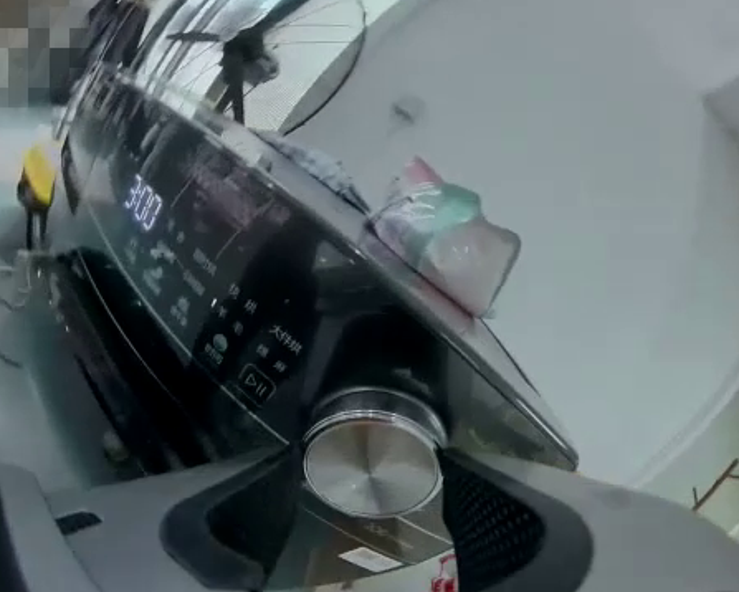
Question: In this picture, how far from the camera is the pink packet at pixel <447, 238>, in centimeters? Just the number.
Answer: 19.7

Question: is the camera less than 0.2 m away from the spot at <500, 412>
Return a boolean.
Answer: true

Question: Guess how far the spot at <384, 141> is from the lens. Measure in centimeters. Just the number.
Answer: 89.9

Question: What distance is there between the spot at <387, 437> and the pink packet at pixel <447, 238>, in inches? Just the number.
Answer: 6.4

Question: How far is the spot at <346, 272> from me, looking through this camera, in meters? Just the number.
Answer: 0.101

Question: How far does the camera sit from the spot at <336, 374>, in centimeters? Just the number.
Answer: 10.5

